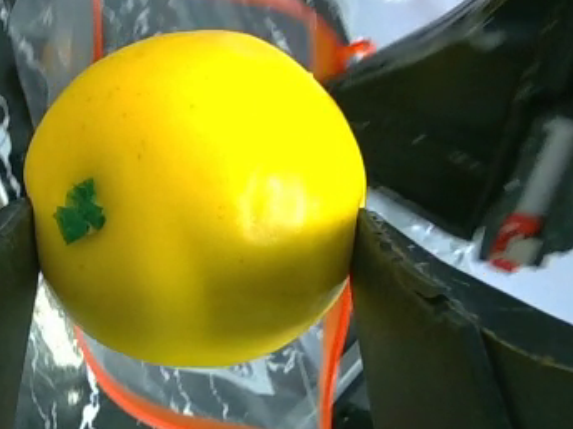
object width the yellow fruit near <197, 177> ... 7.0cm.
